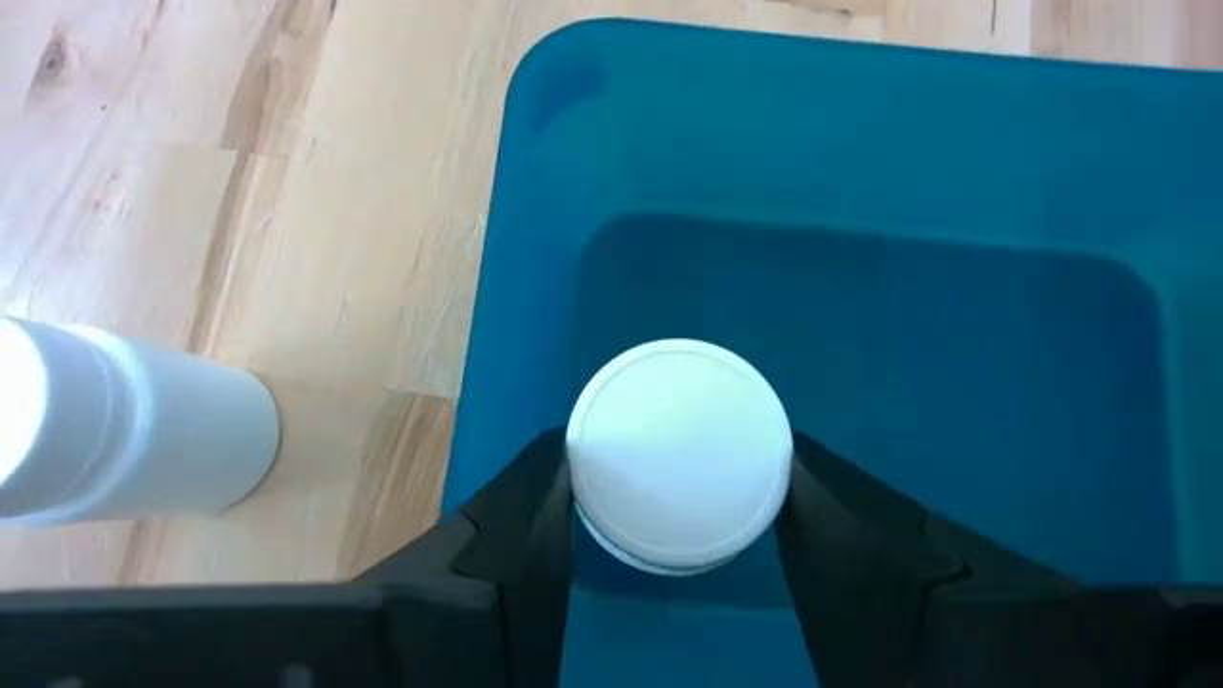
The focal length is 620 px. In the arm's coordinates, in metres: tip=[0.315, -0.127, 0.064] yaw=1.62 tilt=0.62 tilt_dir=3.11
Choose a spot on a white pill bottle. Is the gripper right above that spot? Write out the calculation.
White pill bottle: pixel (683, 455)
Going straight down, the gripper lands at: (674, 457)
Gap right in the picture ≈ 0.000 m
Gap up in the picture ≈ -0.001 m
Picture right, in the arm's axes = (cos(yaw), sin(yaw)) = (cos(1.62), sin(1.62)) = (-0.049, 0.999)
Picture up, in the arm's axes = (-sin(yaw), cos(yaw)) = (-0.999, -0.049)
Move = gap right * picture right + gap up * picture up = 0.000 * (-0.049, 0.999) + (-0.001) * (-0.999, -0.049) = (0.001, 0.000) m
New position = tip + move = (0.315, -0.127) + (0.001, 0.000) = (0.316, -0.127) m
Length of the move = sqrt(0.001^2 + 0.000^2) = 0.001 m
Lined up (within 0.02 m)? 0.001 < 0.02, so yes
